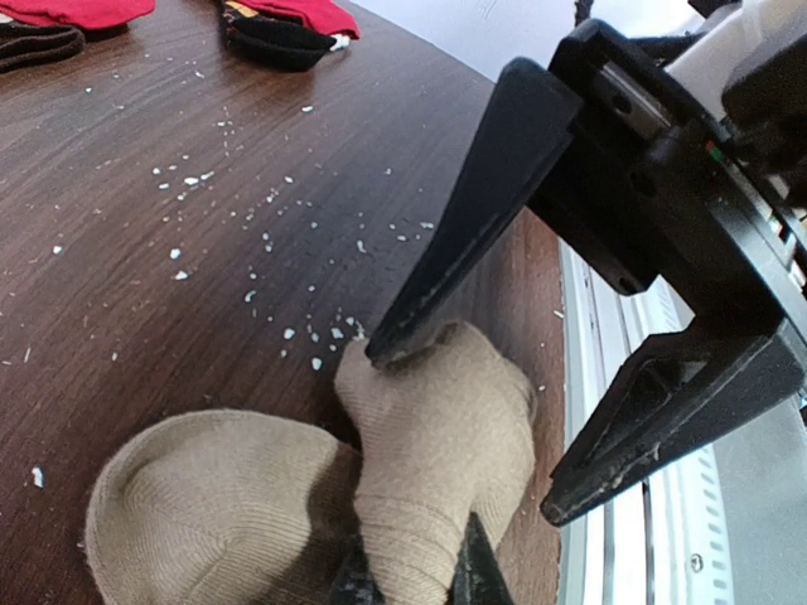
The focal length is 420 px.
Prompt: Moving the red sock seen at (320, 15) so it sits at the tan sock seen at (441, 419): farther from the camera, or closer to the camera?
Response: Closer

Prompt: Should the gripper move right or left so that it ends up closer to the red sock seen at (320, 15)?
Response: Left

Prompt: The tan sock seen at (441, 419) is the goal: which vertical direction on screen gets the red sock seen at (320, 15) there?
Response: Down

